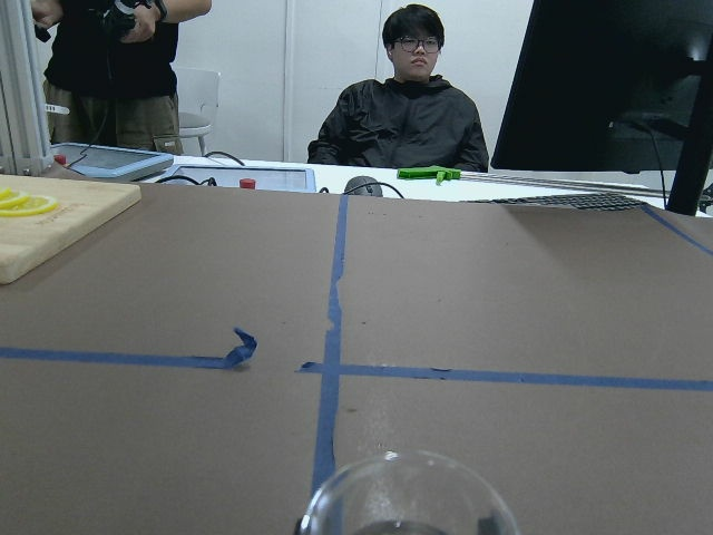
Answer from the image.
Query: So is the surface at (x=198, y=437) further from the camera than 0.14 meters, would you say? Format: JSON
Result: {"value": true}
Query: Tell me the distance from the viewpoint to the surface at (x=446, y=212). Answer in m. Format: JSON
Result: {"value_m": 0.631}
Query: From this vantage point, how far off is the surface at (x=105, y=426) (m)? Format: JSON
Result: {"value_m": 0.248}
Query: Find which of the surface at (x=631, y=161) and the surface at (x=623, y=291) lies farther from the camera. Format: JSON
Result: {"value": "surface at (x=631, y=161)"}
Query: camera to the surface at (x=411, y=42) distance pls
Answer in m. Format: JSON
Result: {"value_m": 1.704}
